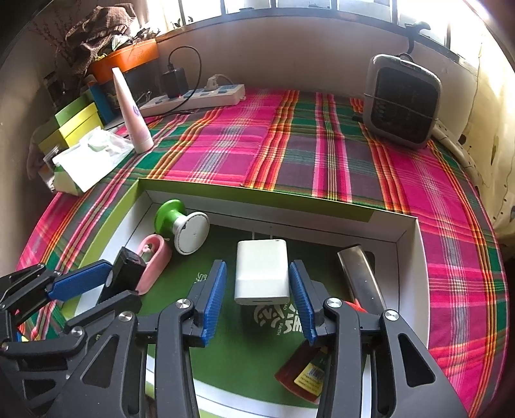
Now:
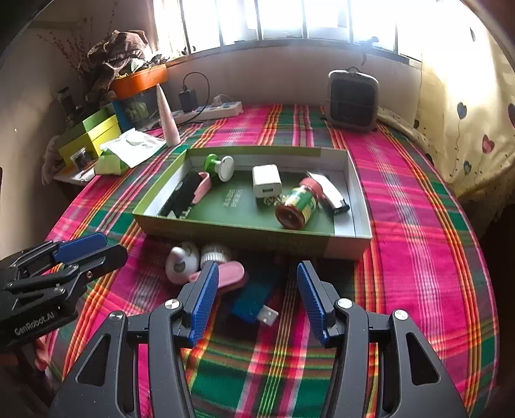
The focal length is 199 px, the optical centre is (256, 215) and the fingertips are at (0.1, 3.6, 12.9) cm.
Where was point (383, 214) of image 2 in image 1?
[434, 333]
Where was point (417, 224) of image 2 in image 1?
[466, 339]
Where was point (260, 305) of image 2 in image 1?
out of view
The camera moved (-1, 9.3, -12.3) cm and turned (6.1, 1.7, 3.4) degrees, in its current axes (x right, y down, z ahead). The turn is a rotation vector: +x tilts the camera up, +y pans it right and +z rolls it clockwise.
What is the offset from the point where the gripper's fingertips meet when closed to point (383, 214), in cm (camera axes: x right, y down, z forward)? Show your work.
In image 1: (434, 333)
Lens distortion: too large to triangulate
Depth by eye ~ 20.0 cm
Right of the camera ~ 15.1 cm
Down from the camera ~ -0.1 cm
From the fingertips = (right, down, depth) - fingertips = (15.1, -0.1, 20.0) - (0.1, 3.6, 12.9) = (15.0, -3.7, 7.1) cm
If I closed now, would that point be between the fingertips? no
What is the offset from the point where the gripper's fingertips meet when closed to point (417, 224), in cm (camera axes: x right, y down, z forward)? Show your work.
In image 1: (466, 339)
Lens distortion: too large to triangulate
Depth by eye ~ 18.2 cm
Right of the camera ~ 19.6 cm
Down from the camera ~ 1.0 cm
From the fingertips = (right, down, depth) - fingertips = (19.6, 1.0, 18.2) - (0.1, 3.6, 12.9) = (19.5, -2.6, 5.3) cm
If I closed now, would that point be between the fingertips? no
